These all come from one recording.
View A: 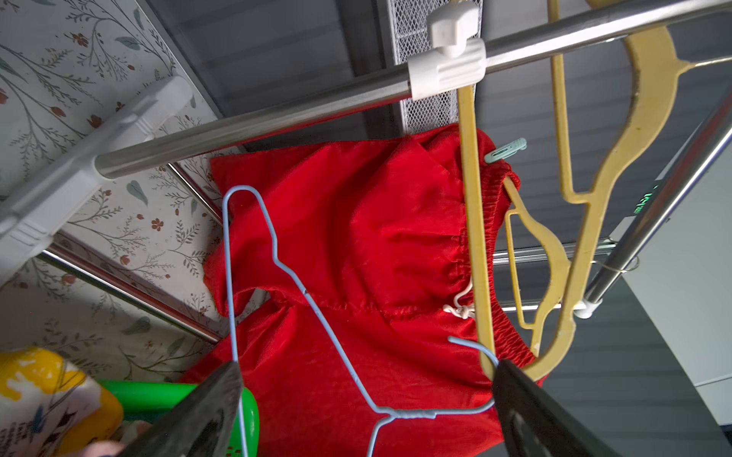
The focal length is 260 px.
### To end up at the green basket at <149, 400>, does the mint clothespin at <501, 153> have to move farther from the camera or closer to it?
closer

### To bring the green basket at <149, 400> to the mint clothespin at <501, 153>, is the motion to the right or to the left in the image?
right

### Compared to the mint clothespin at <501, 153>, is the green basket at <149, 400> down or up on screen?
down

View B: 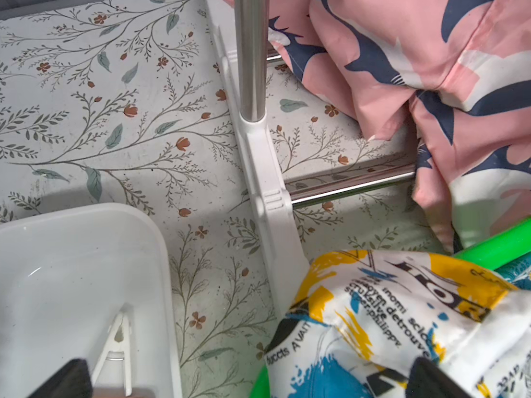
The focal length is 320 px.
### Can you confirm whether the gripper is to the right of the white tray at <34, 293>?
Yes

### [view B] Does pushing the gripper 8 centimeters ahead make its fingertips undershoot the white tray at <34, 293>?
Yes

